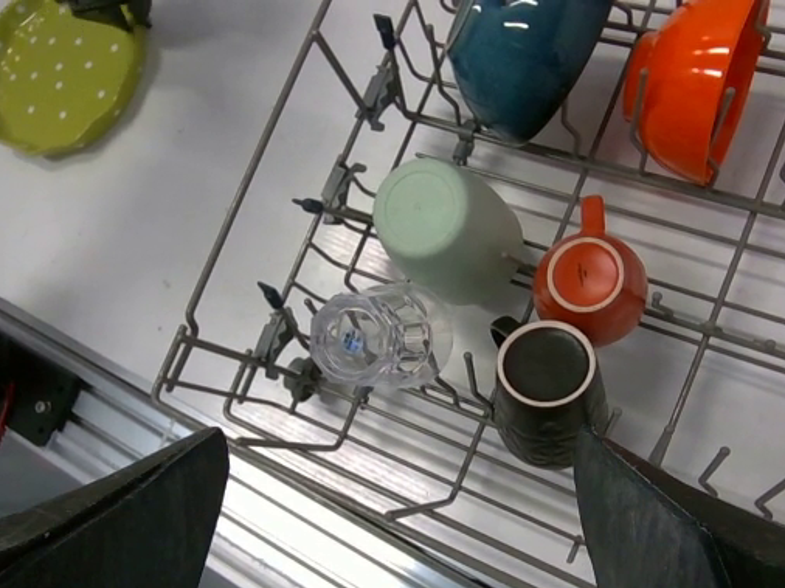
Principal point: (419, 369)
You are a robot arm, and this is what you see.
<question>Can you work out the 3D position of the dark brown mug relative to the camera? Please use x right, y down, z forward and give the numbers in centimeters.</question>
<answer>[6.5, 0.7, 30.2]</answer>
